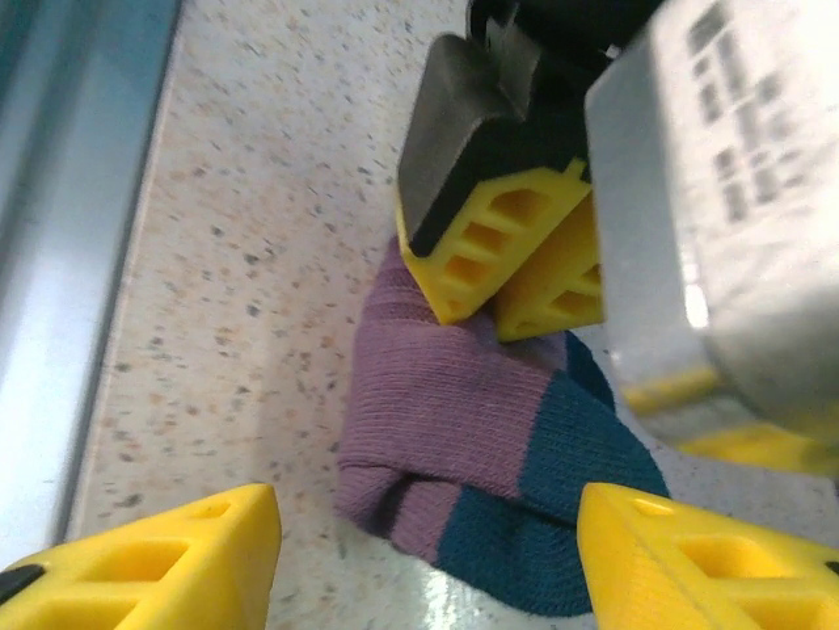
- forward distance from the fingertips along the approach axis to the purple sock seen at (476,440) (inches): 1.0
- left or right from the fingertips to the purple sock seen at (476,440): right
